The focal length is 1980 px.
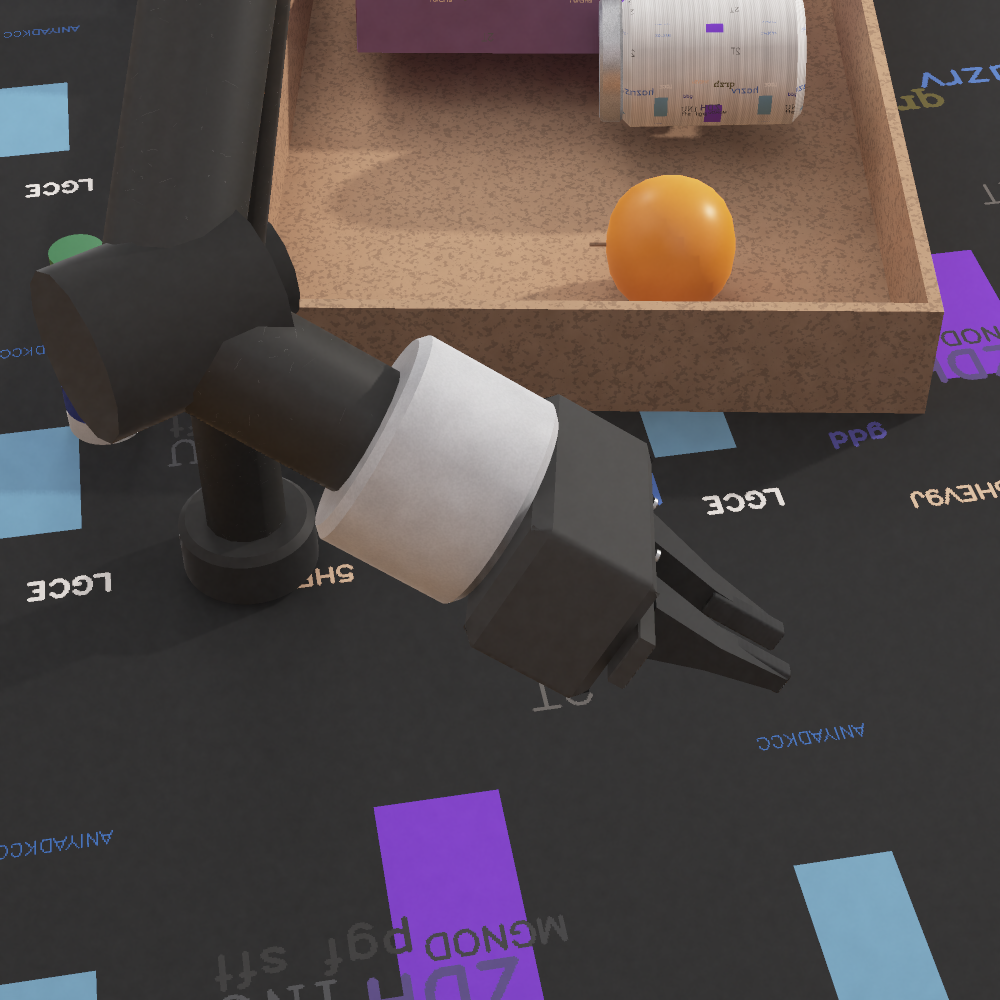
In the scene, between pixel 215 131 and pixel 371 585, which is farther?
pixel 371 585

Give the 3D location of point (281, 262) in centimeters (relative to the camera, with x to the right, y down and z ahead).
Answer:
(-10.2, -11.0, 92.1)

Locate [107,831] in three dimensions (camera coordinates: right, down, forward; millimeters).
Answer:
(-185, 157, 936)

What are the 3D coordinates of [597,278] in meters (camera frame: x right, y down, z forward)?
(0.061, -0.138, 1.233)

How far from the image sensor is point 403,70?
140.6 centimetres

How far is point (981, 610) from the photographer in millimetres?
1034

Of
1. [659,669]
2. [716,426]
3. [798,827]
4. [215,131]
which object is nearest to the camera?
[215,131]

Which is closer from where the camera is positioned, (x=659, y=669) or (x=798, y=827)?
(x=798, y=827)

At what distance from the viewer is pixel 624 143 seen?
1.339 metres

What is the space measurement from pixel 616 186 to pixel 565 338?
228mm

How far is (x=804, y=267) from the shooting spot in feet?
4.068

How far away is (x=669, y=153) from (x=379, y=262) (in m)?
0.224

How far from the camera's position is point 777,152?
1.330 meters

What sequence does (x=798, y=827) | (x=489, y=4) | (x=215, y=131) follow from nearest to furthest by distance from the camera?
(x=215, y=131) < (x=798, y=827) < (x=489, y=4)

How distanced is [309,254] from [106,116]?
222mm

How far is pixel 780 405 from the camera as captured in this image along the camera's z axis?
45.00 inches

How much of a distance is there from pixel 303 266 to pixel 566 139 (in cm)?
21.9

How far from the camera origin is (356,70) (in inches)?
55.36

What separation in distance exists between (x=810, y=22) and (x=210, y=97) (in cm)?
94.8

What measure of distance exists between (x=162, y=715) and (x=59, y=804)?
0.228 ft

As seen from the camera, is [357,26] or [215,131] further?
[357,26]

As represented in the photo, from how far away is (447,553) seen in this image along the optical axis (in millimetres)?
588

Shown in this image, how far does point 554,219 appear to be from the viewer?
127.7cm
